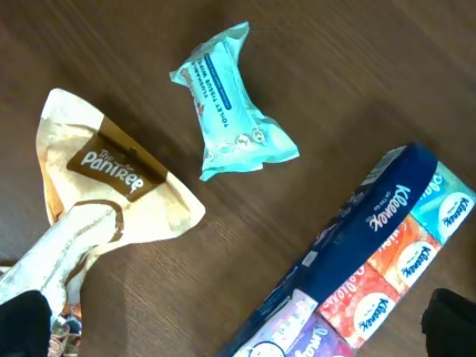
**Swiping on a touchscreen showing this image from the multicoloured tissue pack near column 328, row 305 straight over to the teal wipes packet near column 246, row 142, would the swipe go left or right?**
left

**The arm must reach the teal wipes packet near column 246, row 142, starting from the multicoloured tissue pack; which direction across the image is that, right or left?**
left

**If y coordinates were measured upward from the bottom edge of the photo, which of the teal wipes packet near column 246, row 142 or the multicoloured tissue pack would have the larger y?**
the teal wipes packet

